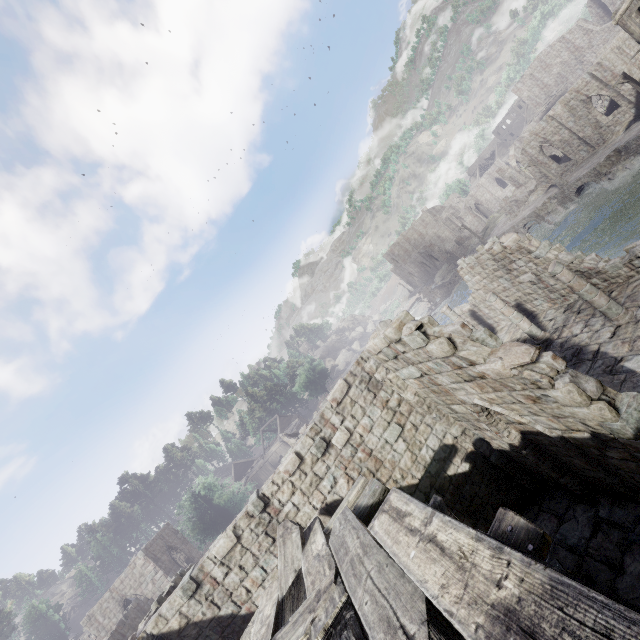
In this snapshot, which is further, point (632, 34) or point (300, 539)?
point (632, 34)

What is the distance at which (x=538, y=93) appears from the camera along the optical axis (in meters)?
52.2

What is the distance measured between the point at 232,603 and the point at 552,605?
9.40 m

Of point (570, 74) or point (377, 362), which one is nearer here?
point (377, 362)

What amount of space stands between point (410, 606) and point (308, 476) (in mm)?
6802

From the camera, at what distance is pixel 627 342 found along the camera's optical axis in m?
11.2

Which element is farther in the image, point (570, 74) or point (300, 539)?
point (570, 74)

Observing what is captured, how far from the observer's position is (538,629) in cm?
183

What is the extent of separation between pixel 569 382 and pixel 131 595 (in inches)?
1325

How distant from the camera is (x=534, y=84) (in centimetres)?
5156

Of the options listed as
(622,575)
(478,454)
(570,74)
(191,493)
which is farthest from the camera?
(570,74)

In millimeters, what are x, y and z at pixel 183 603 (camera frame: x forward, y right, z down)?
(8172, -3486, 7240)

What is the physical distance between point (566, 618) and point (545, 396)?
5.10 metres

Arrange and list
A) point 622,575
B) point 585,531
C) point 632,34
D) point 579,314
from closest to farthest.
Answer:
point 622,575
point 585,531
point 579,314
point 632,34

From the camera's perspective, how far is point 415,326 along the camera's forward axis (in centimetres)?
762

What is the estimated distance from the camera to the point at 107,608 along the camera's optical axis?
80.2ft

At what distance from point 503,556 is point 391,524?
6.04 feet

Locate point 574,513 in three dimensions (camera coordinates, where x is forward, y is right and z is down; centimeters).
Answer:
(848, 674, 513)

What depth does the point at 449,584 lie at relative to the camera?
2.58m

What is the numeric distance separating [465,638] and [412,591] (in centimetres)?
102

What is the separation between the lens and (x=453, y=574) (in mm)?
2615

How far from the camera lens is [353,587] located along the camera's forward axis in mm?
4020

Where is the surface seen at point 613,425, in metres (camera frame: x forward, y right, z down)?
(5.29, 4.85, 1.75)
